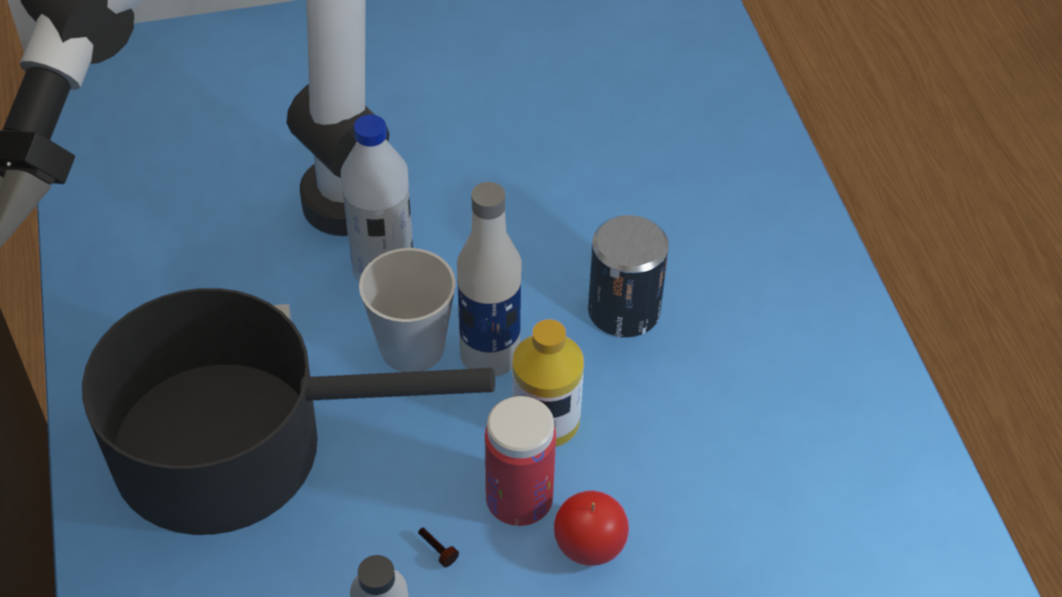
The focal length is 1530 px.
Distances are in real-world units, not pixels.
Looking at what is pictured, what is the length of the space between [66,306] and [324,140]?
0.32 m

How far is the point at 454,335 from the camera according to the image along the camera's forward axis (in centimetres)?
153.6

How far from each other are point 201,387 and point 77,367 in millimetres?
128

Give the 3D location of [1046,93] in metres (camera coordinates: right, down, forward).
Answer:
(1.052, -0.419, 3.115)

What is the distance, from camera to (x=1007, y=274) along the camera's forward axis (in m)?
2.81

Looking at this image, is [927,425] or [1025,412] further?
[1025,412]

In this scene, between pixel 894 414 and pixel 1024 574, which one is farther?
pixel 894 414

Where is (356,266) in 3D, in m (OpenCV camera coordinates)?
(-0.178, -0.033, 1.560)

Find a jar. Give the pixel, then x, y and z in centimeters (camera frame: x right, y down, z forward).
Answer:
(519, 460), at (-1.0, 13.9, 131.2)

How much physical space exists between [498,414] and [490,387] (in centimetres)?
2.4

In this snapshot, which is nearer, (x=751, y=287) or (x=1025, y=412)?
(x=751, y=287)

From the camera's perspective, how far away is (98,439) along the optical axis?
1.33m

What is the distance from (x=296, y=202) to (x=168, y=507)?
0.42 metres

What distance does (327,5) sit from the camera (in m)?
1.41

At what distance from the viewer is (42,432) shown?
2.34 m

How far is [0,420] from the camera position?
203.3 centimetres

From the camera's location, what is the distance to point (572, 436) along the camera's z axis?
1457 mm

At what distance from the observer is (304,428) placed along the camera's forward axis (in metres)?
1.37
